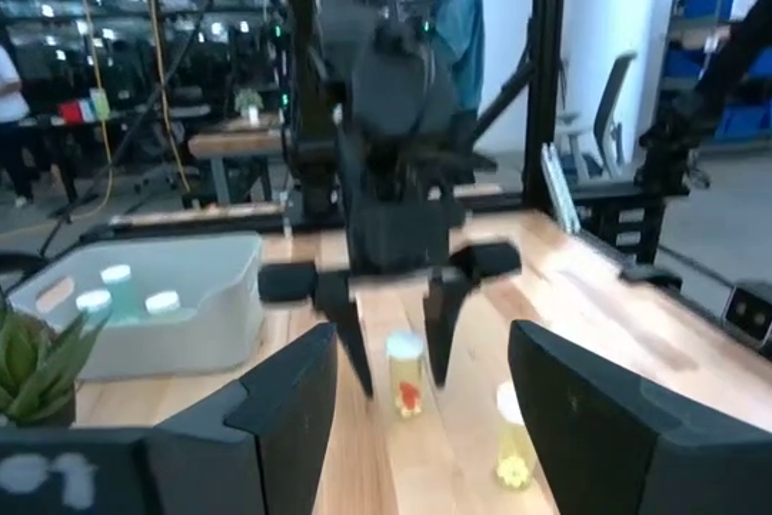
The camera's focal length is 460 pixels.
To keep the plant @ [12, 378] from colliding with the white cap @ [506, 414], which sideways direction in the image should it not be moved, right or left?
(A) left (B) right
B
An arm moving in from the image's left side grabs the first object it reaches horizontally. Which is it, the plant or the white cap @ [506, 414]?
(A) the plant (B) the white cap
A
